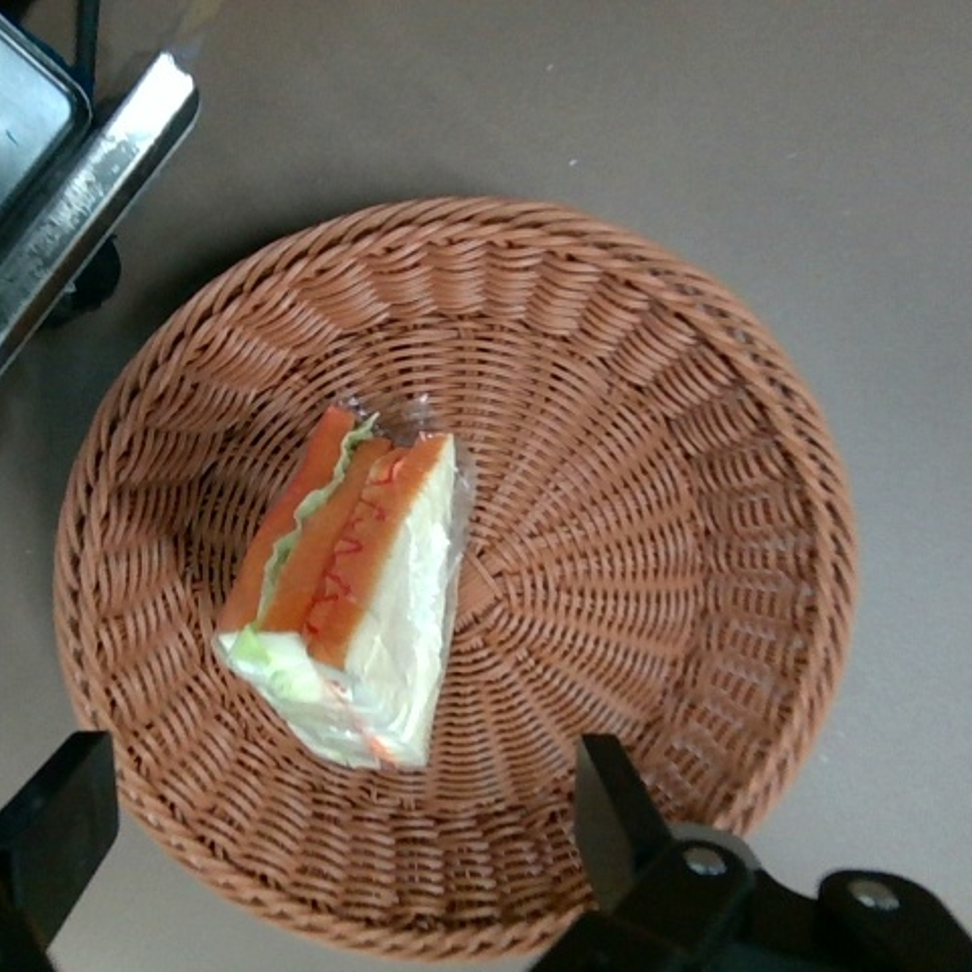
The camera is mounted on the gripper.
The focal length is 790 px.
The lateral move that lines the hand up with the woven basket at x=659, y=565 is 115mm to the right.
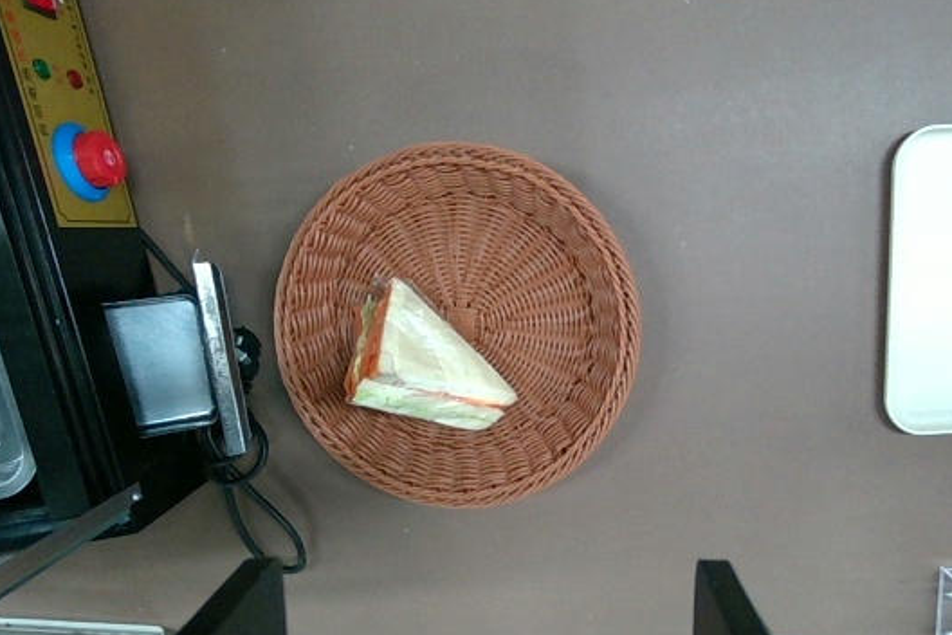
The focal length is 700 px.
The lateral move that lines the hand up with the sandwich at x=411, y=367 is 84mm to the left.
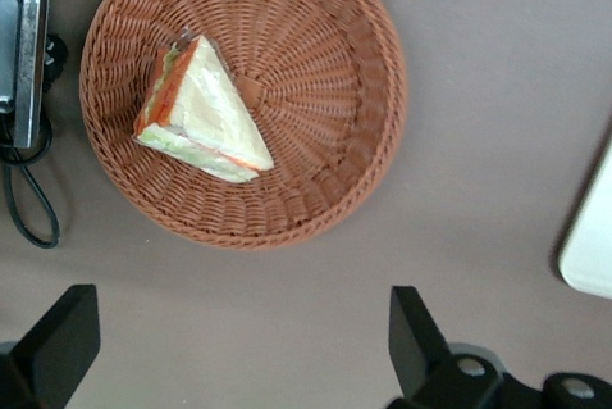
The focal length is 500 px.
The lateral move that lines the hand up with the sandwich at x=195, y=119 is 57mm to the left.
